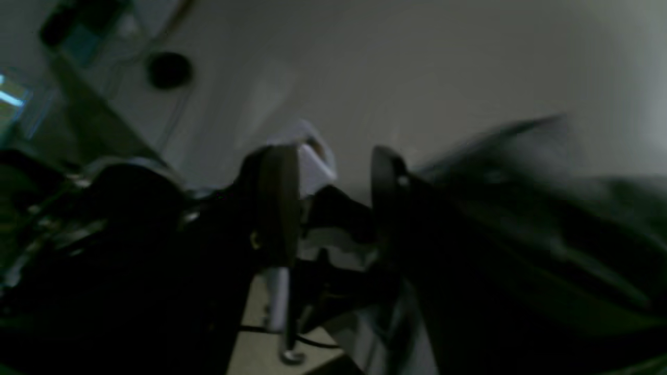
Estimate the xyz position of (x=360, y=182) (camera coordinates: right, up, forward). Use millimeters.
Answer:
(27, 6, 293)

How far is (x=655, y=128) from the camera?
0.683 feet

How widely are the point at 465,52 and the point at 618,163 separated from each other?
16.1 cm

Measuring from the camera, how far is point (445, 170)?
0.838 ft

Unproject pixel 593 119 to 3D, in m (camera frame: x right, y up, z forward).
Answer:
(0.207, 0.055, 0.226)

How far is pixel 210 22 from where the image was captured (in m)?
0.50

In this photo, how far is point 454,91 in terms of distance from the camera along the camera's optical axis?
0.917 ft

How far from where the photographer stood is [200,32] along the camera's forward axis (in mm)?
504

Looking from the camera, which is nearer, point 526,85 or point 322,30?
point 526,85

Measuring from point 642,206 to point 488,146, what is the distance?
0.11m

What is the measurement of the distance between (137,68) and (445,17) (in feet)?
1.88

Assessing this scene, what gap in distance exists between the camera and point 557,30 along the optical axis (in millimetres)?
256

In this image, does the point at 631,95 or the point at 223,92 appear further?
the point at 223,92

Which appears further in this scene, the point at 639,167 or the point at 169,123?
the point at 169,123

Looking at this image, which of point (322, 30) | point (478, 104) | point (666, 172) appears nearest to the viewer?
point (666, 172)

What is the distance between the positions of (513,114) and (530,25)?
9.4 cm

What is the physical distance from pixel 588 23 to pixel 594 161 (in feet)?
0.42

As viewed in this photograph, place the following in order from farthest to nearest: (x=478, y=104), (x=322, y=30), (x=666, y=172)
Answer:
(x=322, y=30), (x=478, y=104), (x=666, y=172)

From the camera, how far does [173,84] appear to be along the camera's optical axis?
0.50 meters

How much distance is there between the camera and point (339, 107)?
1.087 feet

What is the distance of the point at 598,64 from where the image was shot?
23.5 centimetres

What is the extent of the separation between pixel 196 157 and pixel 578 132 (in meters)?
0.44

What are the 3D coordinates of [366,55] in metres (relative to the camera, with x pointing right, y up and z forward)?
(0.038, 0.155, 0.335)
